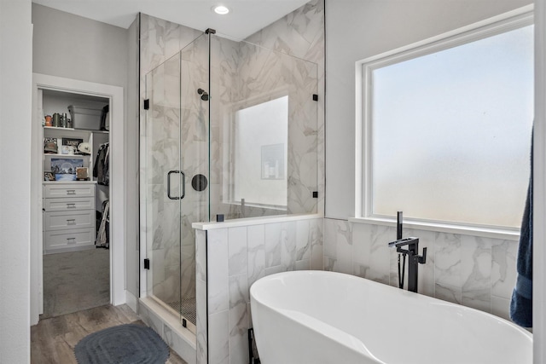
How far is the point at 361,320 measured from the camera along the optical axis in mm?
1990

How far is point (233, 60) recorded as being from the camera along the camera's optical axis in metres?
2.37

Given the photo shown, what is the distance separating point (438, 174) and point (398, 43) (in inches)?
33.9

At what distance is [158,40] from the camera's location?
3.15 m

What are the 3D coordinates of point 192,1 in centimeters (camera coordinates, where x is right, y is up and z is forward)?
(-66, 148, 278)

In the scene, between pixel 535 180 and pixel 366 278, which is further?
pixel 366 278

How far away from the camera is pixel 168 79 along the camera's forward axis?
8.98 feet

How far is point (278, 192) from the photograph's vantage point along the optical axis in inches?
99.8

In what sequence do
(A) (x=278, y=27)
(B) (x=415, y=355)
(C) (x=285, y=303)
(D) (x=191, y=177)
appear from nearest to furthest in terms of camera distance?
(B) (x=415, y=355) < (C) (x=285, y=303) < (D) (x=191, y=177) < (A) (x=278, y=27)

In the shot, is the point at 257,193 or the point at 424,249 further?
the point at 257,193

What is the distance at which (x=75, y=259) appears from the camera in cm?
500

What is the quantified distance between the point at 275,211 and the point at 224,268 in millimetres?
608

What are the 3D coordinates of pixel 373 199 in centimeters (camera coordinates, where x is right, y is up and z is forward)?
(71, -13, 241)

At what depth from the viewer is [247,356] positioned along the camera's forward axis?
2.17 meters

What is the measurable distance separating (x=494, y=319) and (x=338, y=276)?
34.1 inches

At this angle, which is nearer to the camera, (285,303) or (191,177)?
(285,303)

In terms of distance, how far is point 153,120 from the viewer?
297 centimetres

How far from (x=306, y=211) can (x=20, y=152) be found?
6.14 ft

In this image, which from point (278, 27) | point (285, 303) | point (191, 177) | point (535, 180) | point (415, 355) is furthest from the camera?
point (278, 27)

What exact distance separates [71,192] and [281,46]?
4.28 m

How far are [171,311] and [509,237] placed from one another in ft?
7.69

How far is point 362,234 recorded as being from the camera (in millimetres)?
2350

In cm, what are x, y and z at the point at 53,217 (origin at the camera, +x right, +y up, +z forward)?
(-339, -55, 525)
